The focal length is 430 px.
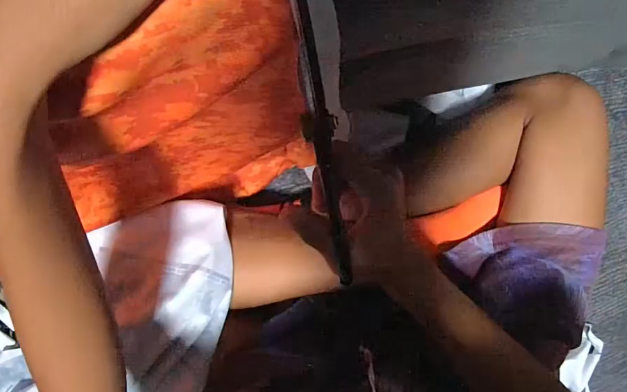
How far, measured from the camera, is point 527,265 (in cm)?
38.6

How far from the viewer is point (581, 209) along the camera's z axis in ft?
1.231

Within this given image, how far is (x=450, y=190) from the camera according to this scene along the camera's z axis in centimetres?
45.0

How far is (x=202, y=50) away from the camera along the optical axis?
177 millimetres

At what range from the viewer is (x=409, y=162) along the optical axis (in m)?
0.458

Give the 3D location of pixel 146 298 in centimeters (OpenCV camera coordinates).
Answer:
(-15.6, 9.3, 36.6)

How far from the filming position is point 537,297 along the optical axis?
38.4 centimetres

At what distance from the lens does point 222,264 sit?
389 millimetres

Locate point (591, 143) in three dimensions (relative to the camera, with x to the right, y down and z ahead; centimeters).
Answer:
(28.7, -5.9, 37.2)

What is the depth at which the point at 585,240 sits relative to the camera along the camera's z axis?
1.221 ft

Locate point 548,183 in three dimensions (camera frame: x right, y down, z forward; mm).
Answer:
(238, -16, 386)

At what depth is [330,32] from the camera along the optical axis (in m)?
0.174
